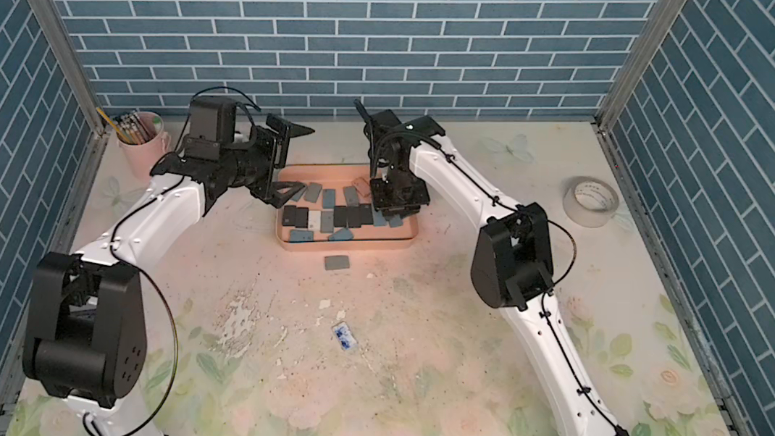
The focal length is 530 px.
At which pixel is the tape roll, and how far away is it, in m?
(590, 203), 1.096 m
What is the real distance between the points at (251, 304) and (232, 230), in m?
0.17
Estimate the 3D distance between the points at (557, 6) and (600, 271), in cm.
51.7
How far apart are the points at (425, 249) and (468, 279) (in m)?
0.28
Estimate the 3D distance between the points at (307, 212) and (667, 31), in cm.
80.0
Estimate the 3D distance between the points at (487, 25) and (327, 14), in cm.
32.8
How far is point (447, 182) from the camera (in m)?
0.75
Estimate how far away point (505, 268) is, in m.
0.68
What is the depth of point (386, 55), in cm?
112.8
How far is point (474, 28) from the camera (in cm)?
108.4
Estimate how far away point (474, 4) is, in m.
1.04
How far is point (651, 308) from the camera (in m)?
0.94
